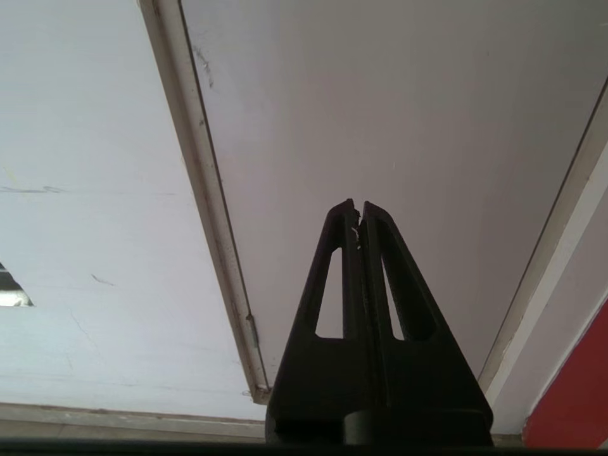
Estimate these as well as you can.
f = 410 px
<question>The spot at (97, 389) nearer to the lens than the spot at (317, 212)? Return a boolean.</question>
<answer>False</answer>
<question>The spot at (242, 332) nearer to the lens than the spot at (275, 97)? Return a boolean.</question>
<answer>False</answer>
<question>The spot at (465, 26) nearer to the lens than the spot at (170, 422)? Return a boolean.</question>
<answer>True</answer>
<question>Estimate the real-world distance between the spot at (242, 332) and the spot at (97, 389). Give it in centimetres.</question>
<answer>48.8</answer>
<question>From this vantage point, how far off is the spot at (204, 398)? Give it in centimetres.</question>
<answer>104.5</answer>
